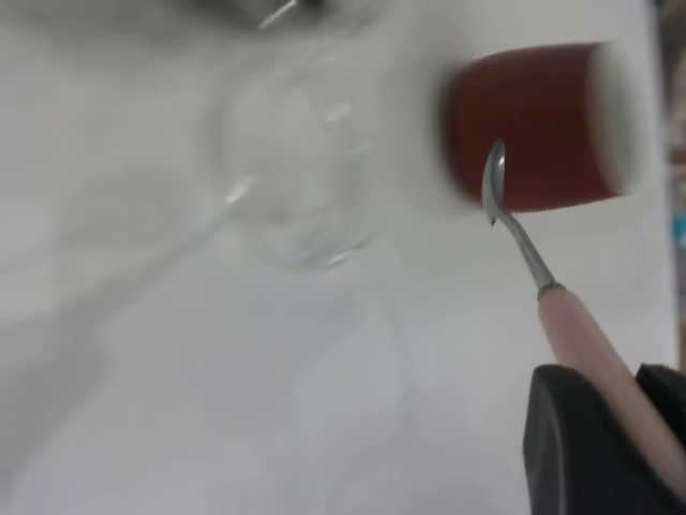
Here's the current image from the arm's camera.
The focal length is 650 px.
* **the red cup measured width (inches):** 4
